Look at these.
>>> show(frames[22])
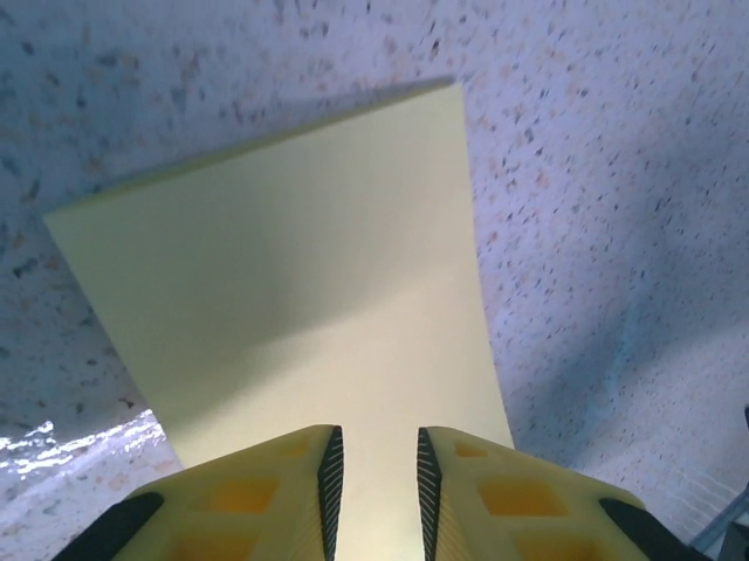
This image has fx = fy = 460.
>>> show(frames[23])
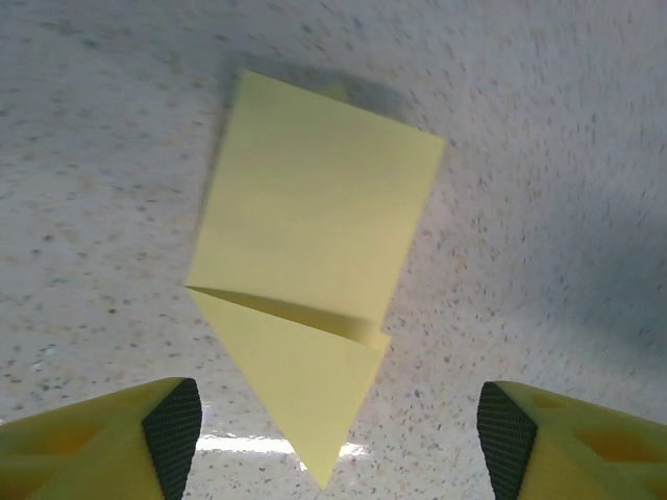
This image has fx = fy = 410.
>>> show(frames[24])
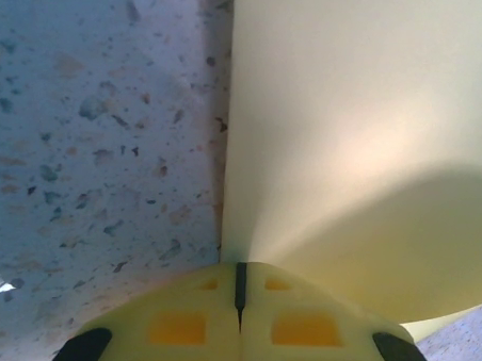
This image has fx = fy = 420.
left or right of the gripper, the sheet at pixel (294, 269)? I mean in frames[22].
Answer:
Left.
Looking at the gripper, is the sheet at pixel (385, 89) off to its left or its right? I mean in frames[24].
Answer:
Right.
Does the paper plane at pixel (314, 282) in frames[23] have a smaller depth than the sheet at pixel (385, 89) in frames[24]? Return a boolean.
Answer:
False
